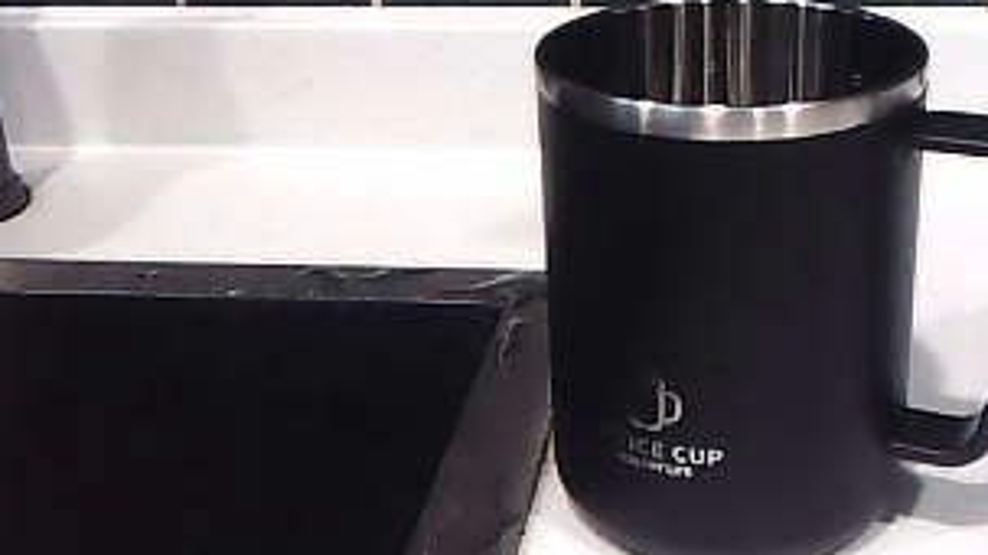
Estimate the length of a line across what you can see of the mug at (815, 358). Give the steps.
Real size ≈ 12.6 cm
Opposite edges: (798, 3), (825, 554)
Apparent size = √((825 - 798)² + (554 - 3)²) = 552 px
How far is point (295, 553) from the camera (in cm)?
48.1
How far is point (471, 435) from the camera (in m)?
0.379
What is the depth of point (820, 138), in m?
0.286
